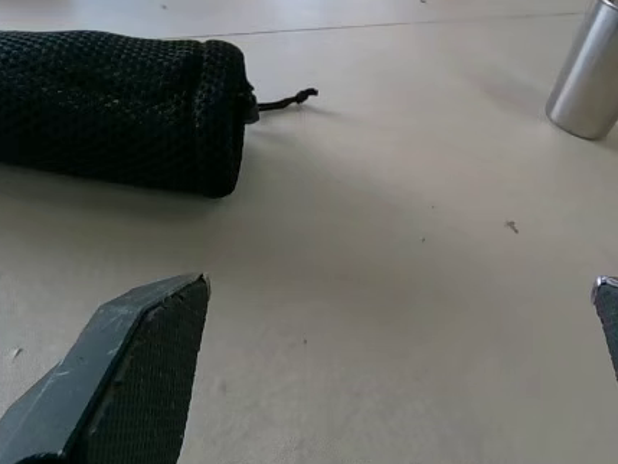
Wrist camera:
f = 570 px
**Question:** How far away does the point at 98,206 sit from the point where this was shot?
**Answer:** About 20.1 centimeters

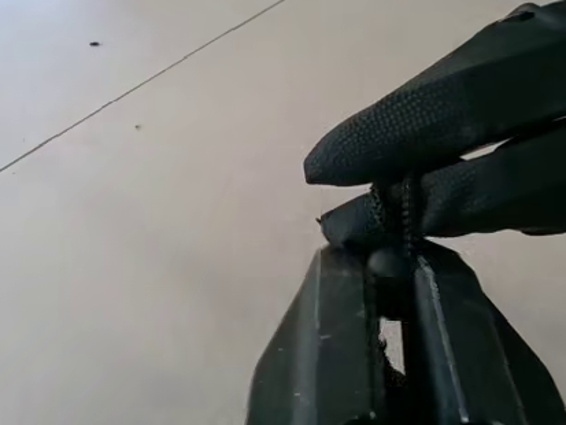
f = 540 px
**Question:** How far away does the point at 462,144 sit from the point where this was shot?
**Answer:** About 8.5 centimeters

